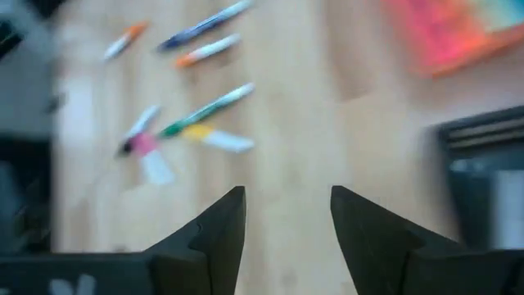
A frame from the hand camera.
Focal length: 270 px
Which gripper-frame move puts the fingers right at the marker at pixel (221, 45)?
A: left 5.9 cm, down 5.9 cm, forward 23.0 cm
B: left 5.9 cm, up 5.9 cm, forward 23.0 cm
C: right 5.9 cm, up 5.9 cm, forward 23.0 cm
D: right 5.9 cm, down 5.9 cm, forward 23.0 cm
B
